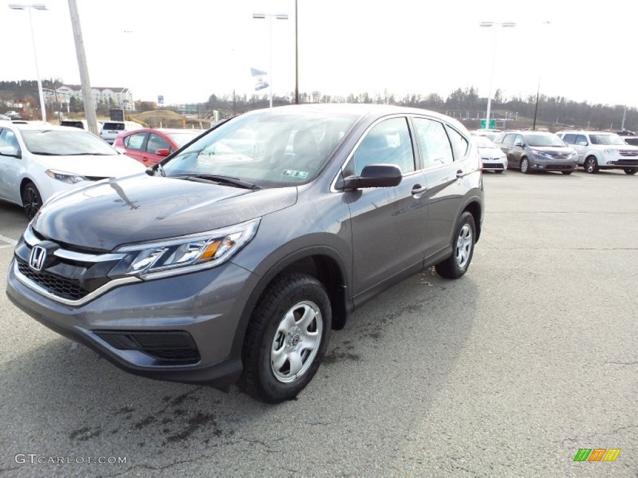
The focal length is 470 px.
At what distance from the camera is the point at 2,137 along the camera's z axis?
7.99 meters

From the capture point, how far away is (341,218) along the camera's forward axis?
3039mm

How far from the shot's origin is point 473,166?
16.5ft

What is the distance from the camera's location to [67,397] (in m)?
2.82

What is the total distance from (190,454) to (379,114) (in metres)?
2.72

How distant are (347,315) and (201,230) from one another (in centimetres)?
129

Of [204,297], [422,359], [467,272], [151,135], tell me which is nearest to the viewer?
[204,297]

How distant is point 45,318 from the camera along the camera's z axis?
2535 millimetres

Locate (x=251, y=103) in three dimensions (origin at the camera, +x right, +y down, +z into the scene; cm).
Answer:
(-647, -1297, 4509)

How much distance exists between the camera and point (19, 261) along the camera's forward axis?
2865mm

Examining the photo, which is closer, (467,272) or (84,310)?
(84,310)

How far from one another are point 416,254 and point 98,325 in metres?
2.61

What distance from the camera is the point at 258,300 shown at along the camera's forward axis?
2605 millimetres

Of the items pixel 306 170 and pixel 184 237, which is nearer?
pixel 184 237

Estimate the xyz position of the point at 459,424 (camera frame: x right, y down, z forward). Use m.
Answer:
(0.81, 1.06, 2.71)

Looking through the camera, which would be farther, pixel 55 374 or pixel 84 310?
pixel 55 374

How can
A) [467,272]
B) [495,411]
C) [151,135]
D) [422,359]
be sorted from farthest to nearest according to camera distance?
[151,135], [467,272], [422,359], [495,411]

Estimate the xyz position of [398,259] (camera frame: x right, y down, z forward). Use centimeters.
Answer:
(64, 16, 377)

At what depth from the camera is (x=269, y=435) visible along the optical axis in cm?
256

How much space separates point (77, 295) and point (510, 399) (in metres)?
2.60

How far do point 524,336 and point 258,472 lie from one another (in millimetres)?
2562

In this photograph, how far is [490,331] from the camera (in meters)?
3.96

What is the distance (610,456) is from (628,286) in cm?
337
